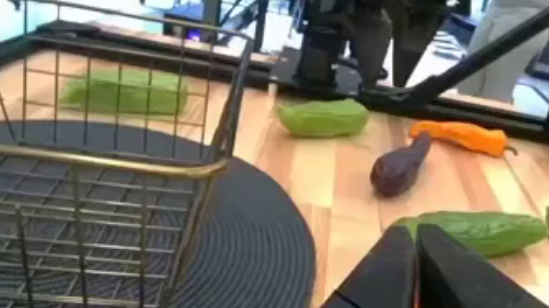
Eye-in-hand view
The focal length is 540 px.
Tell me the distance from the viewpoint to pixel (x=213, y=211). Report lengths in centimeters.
Roughly 45 cm.
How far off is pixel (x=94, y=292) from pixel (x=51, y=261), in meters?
Roughly 0.04 m.
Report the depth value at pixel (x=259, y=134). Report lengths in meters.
Roughly 0.61 m.
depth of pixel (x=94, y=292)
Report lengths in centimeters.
Roughly 35 cm.
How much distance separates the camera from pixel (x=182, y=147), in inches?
Roughly 22 in.
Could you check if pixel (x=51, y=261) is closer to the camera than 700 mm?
Yes.
